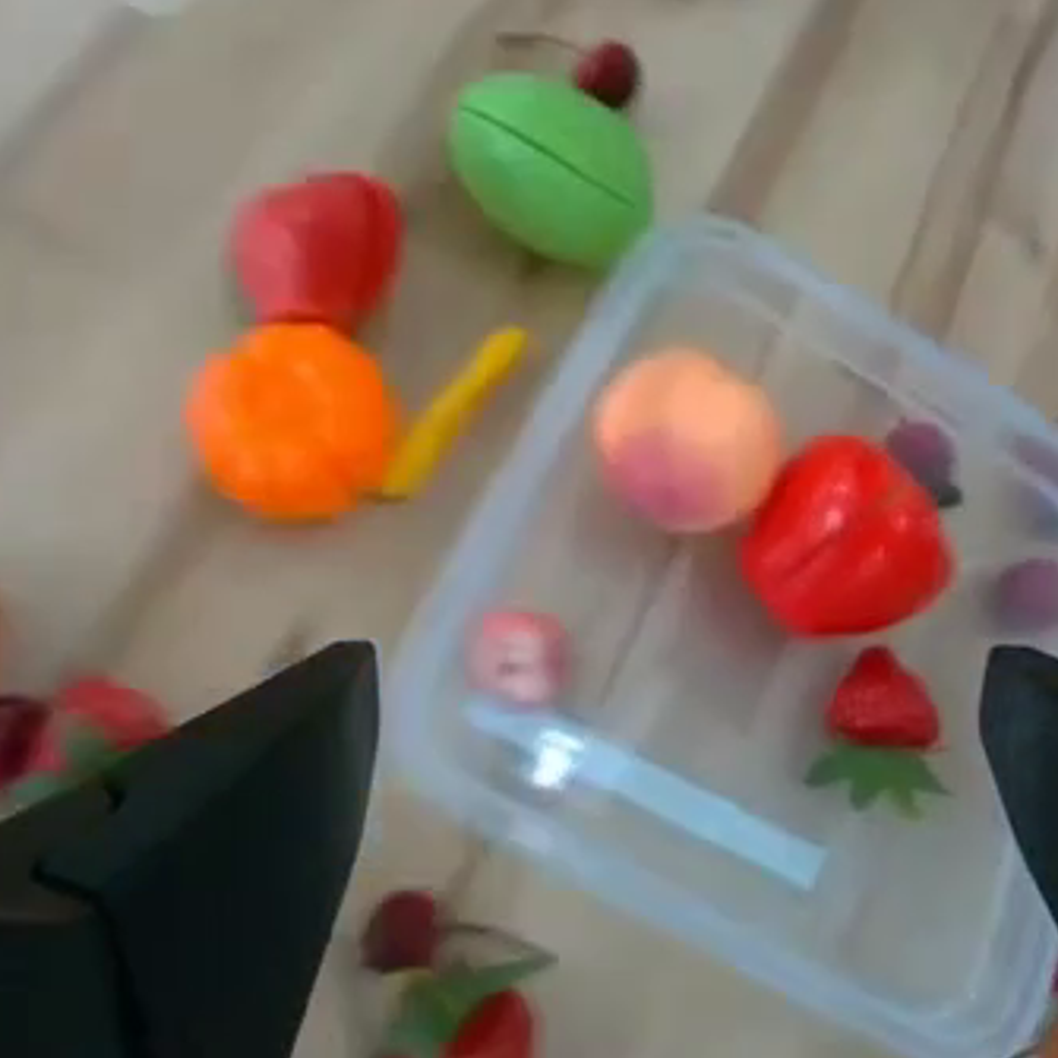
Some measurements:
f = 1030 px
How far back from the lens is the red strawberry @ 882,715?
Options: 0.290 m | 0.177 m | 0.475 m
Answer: 0.290 m
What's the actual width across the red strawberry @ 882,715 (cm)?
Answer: 2.7 cm.
